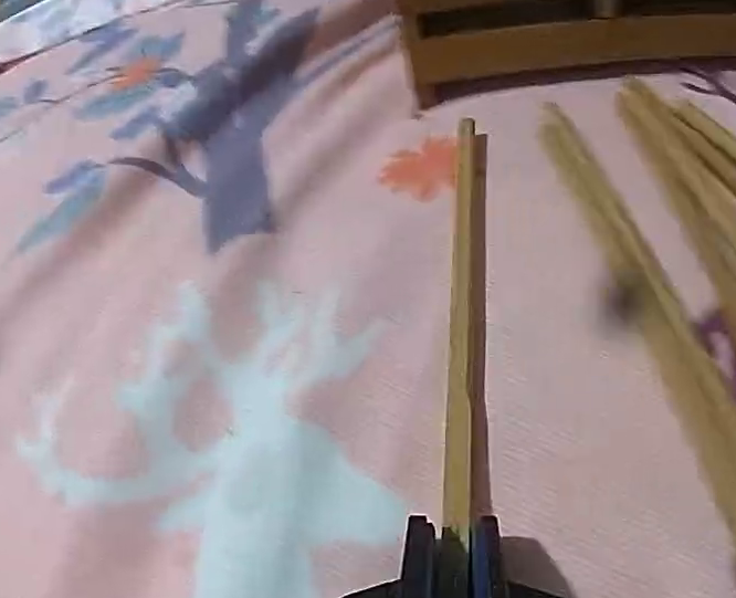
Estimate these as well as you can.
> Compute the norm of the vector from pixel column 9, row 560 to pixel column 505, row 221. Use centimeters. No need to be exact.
15cm
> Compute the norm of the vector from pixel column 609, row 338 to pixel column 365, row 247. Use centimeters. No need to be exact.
7cm
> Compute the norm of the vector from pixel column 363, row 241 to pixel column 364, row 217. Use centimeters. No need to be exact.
1cm
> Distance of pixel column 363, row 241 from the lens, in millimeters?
183mm
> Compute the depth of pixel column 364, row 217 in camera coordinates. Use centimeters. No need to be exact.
19cm
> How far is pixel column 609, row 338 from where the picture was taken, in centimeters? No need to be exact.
15cm
